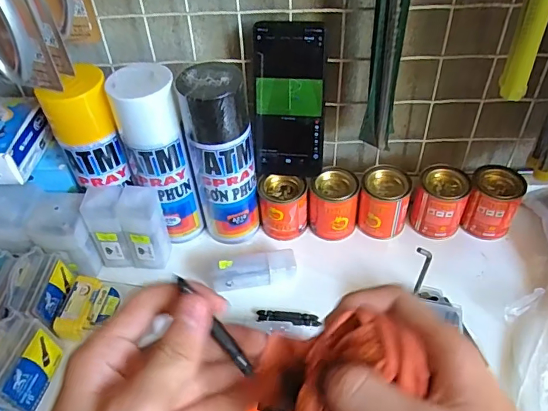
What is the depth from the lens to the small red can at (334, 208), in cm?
53.9
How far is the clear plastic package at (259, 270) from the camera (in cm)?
50.4
